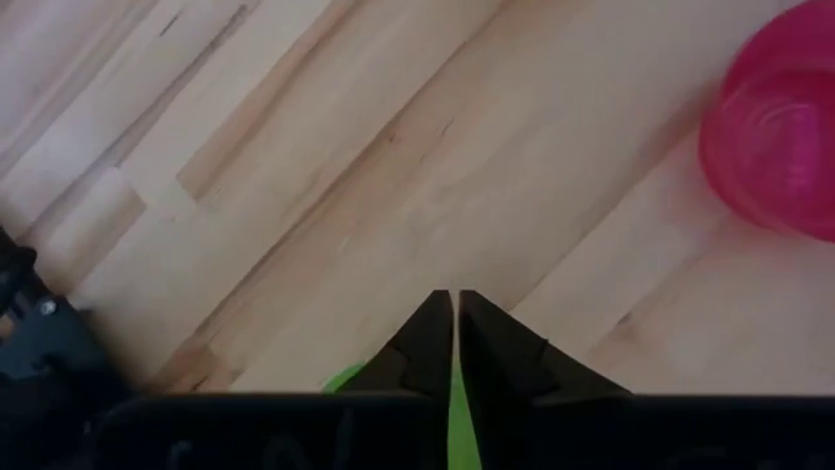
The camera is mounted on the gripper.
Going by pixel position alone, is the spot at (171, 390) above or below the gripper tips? Below
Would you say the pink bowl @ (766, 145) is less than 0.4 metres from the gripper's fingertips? Yes
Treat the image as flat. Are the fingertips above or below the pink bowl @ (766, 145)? Below
